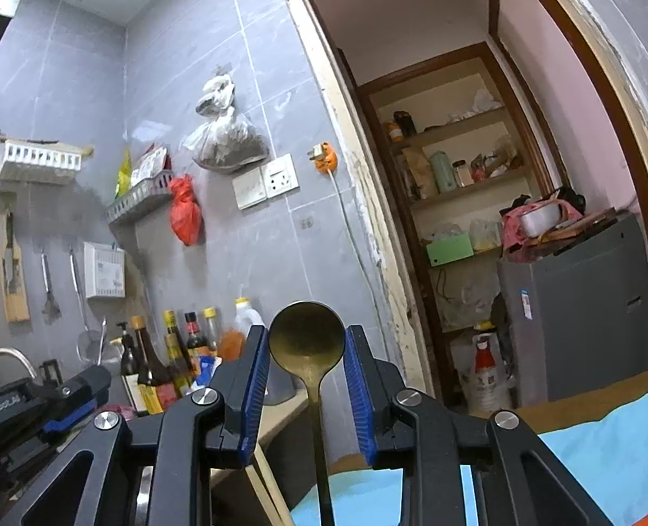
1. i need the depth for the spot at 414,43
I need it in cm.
171.9 cm
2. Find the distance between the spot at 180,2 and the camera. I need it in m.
0.883 m
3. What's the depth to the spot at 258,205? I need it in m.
0.777 m
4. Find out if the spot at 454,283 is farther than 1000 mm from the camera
yep
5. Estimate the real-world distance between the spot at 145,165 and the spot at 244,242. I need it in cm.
39.0 cm
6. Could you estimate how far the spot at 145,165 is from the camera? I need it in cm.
81.9 cm
